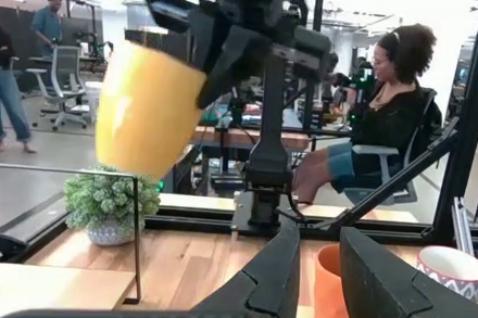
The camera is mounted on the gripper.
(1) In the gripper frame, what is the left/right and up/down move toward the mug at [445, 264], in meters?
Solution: 0.187 meters right, then 0.199 meters down
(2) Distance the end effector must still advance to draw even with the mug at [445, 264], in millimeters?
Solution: around 294 millimeters
